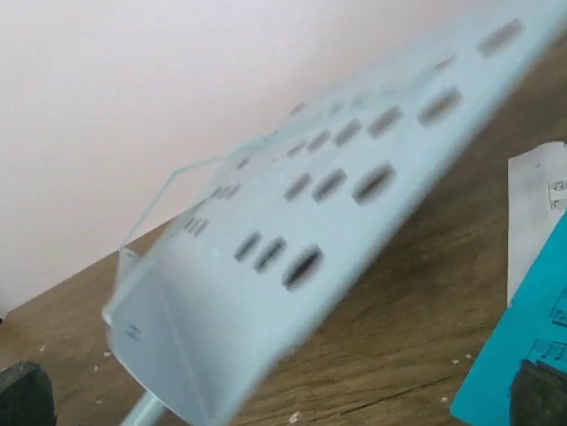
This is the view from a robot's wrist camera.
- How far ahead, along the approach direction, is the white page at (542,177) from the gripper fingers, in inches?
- Estimated 10.3 inches.
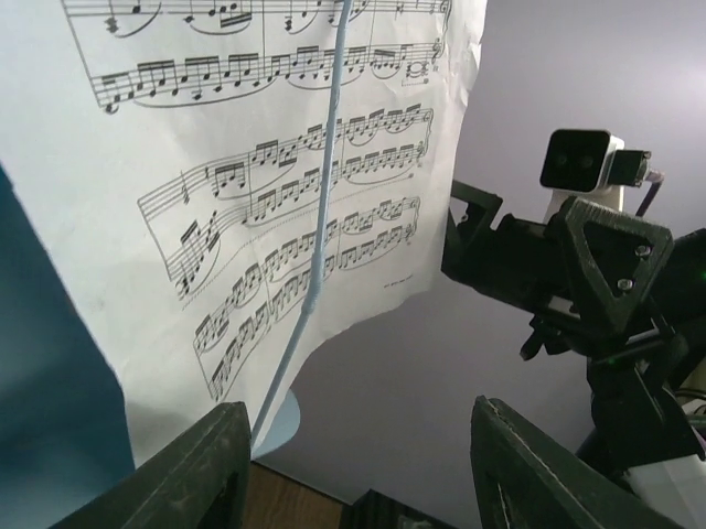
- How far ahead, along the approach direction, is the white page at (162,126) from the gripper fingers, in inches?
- Estimated 1.9 inches.
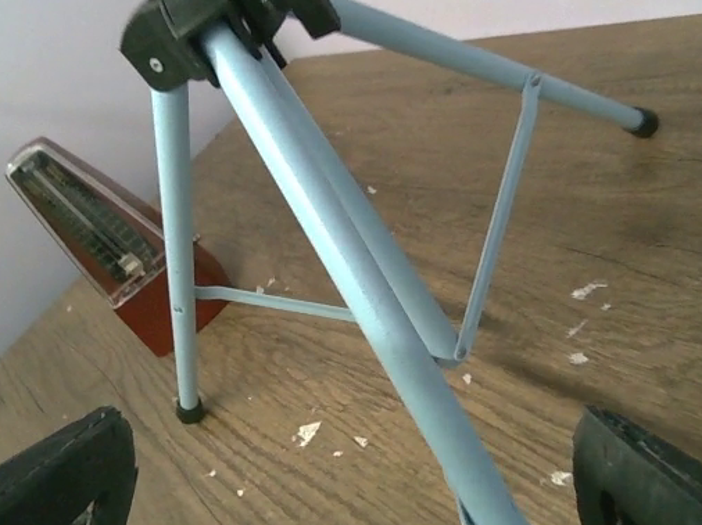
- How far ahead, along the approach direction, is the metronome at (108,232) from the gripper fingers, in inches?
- Estimated 13.4 inches.
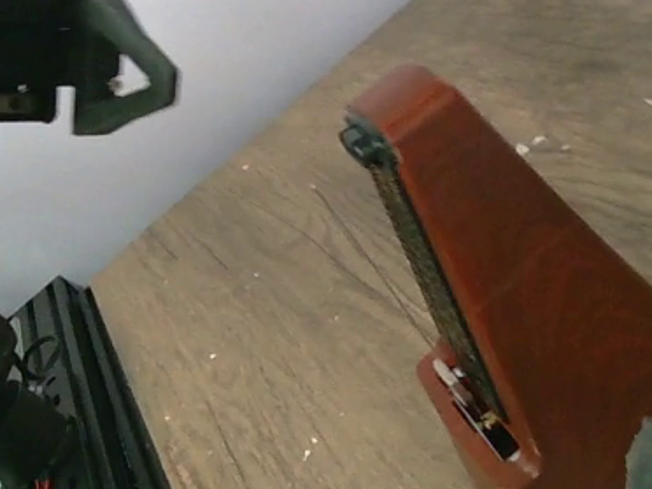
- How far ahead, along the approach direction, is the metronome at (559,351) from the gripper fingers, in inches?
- Estimated 4.4 inches.
